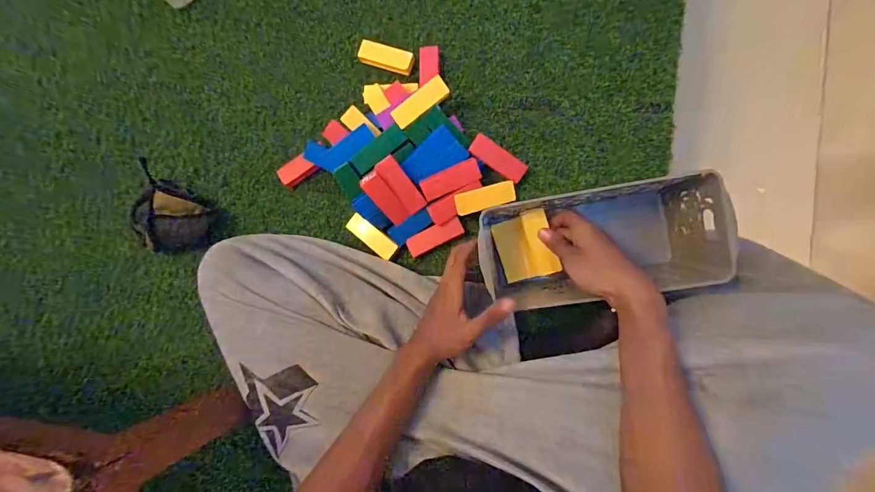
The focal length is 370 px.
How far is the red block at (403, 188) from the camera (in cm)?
52.5
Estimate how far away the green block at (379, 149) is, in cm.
53.3
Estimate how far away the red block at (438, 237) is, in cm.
55.1
